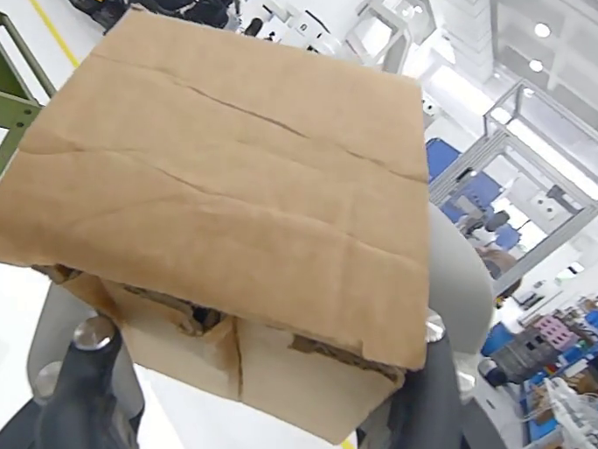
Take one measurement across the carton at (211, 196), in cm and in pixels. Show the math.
True span ≈ 8.2 cm
Endpoints: (32, 125), (427, 283)
Span in pixels = √((427 − 32)² + (283 − 125)²) = 425 px
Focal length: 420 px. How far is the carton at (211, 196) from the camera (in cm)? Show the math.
Depth = focal length × true span ÷ span in pixels = 420 × 8.2 ÷ 425 = 8.1 cm
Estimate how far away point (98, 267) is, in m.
0.073
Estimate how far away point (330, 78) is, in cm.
10.3
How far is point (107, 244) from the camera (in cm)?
7.3
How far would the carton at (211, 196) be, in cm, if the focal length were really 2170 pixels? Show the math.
Depth = focal length × true span ÷ span in pixels = 2170 × 8.2 ÷ 425 = 41.9 cm
